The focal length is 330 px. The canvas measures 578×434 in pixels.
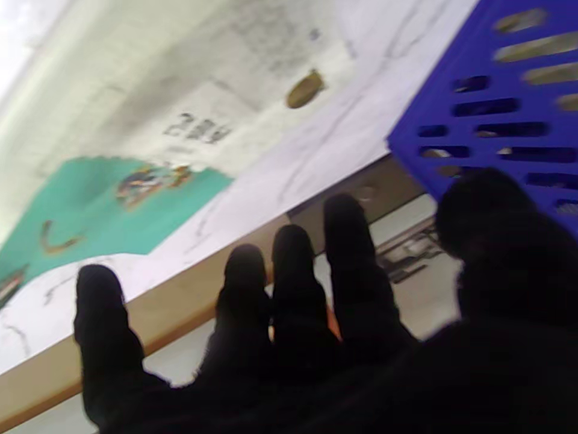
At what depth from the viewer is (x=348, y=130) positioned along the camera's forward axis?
0.962ft

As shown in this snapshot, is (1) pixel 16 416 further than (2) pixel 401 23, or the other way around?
(1) pixel 16 416

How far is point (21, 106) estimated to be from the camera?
118 millimetres

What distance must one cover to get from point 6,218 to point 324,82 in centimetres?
20.3

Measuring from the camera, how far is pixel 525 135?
0.240m

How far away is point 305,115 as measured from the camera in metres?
0.236

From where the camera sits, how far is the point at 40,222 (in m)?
0.168

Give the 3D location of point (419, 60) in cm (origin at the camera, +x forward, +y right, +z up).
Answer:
(26.6, 10.0, 12.1)

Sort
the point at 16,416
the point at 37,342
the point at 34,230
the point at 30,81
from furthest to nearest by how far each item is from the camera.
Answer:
1. the point at 16,416
2. the point at 37,342
3. the point at 34,230
4. the point at 30,81

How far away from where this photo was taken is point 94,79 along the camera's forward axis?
0.129 metres

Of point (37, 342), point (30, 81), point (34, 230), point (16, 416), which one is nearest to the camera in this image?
point (30, 81)

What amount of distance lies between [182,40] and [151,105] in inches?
1.35

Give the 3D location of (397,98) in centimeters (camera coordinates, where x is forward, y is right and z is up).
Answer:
(29.6, 9.2, 10.2)

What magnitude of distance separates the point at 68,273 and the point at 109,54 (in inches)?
6.52

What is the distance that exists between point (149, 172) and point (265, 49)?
0.095 metres

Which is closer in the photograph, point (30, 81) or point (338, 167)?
point (30, 81)

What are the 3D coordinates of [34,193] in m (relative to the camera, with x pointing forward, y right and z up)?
(0.152, -0.129, 0.012)

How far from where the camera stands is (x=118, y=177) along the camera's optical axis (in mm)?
178

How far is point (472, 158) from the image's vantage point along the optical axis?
0.274 metres

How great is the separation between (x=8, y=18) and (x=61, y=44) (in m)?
0.017

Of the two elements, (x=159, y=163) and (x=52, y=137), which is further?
(x=159, y=163)

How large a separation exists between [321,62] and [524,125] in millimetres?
146

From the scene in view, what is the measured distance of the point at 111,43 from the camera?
12.2 cm
